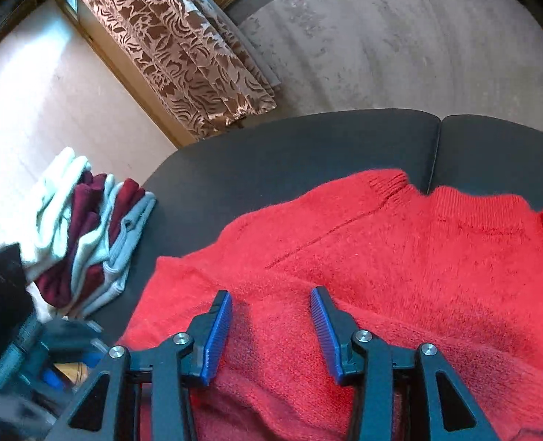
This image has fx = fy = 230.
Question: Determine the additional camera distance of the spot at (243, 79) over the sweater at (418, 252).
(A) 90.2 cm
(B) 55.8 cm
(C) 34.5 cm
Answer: C

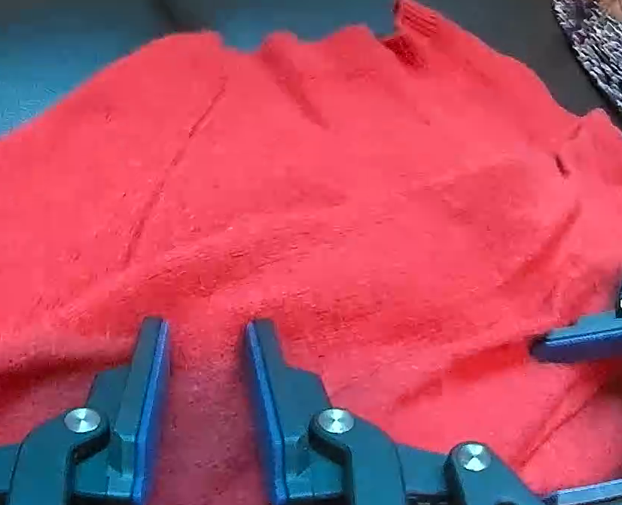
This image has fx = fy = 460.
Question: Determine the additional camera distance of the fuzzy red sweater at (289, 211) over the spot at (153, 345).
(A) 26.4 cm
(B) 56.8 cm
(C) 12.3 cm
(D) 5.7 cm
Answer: D

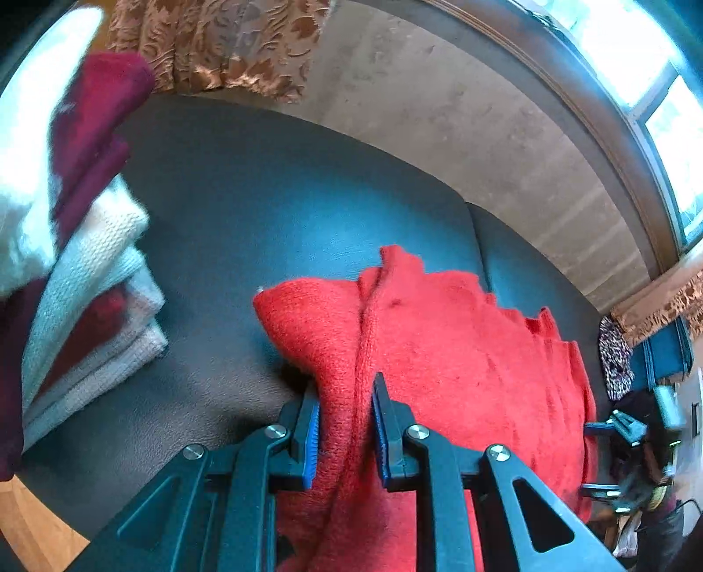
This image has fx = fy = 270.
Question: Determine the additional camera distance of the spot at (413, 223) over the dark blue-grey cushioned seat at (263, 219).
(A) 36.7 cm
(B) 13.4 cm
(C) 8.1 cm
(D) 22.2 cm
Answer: C

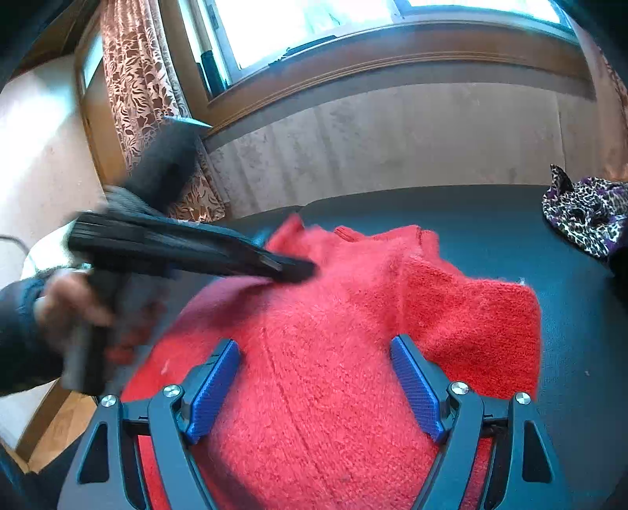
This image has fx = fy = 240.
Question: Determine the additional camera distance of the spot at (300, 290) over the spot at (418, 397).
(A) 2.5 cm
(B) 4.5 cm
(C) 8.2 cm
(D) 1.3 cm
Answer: C

